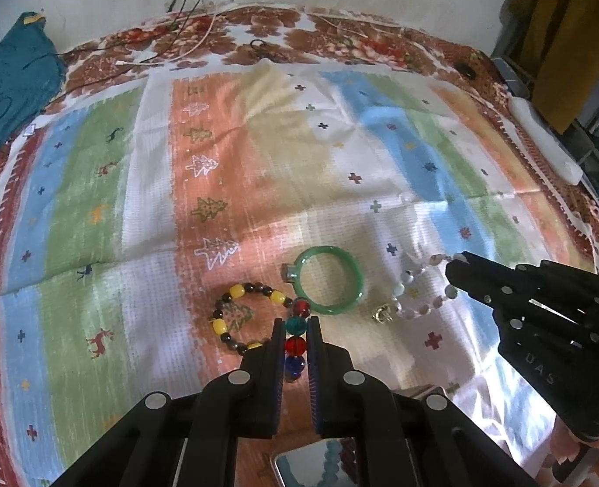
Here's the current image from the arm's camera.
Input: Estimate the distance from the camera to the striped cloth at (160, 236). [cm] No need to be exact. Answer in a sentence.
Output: From where the picture was taken, the striped cloth at (160, 236) is about 26 centimetres away.
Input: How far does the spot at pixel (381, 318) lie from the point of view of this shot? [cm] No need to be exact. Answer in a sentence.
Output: From the lens, the spot at pixel (381, 318) is about 26 centimetres away.
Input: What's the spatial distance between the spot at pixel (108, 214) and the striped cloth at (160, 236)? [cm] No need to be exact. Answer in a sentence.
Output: As the crow flies, the spot at pixel (108, 214) to the striped cloth at (160, 236) is 8 centimetres.
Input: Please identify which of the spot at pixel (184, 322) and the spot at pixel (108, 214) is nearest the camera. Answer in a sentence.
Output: In the comparison between the spot at pixel (184, 322) and the spot at pixel (108, 214), the closer to the camera is the spot at pixel (184, 322).
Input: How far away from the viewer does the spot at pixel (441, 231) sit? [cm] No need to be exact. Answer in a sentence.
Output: The camera is separated from the spot at pixel (441, 231) by 33 centimetres.
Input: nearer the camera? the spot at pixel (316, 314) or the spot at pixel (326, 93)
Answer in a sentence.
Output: Looking at the spot at pixel (316, 314) and the spot at pixel (326, 93), what sits nearer the lens is the spot at pixel (316, 314).
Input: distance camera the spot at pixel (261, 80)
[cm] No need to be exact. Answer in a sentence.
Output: Measured from the camera, the spot at pixel (261, 80) is 44 centimetres away.
